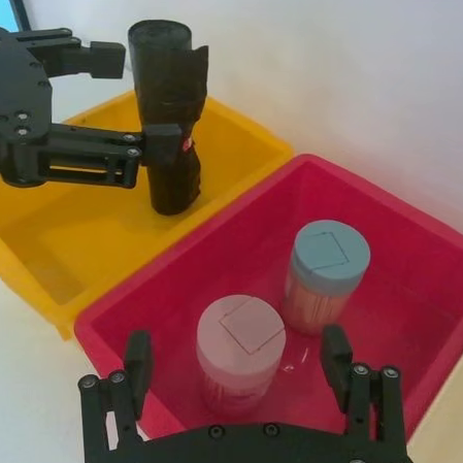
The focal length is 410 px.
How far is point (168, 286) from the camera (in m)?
0.291
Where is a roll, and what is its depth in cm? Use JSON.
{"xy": [164, 72], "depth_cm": 27.2}
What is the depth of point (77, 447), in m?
0.275
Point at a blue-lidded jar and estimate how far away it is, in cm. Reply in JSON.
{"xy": [327, 259], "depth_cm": 26.3}
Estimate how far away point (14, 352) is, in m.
0.310
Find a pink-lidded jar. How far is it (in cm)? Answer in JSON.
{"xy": [240, 333], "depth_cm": 22.8}
